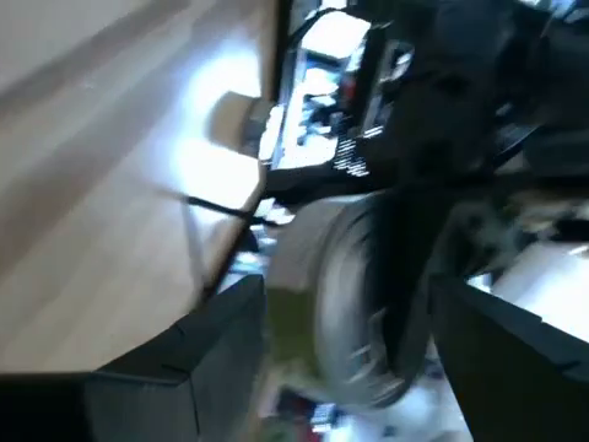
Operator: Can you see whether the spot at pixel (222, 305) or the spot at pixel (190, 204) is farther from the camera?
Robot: the spot at pixel (190, 204)
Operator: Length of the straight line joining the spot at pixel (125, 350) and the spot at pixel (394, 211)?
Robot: 332 mm
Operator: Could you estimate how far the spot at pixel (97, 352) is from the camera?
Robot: 339 mm
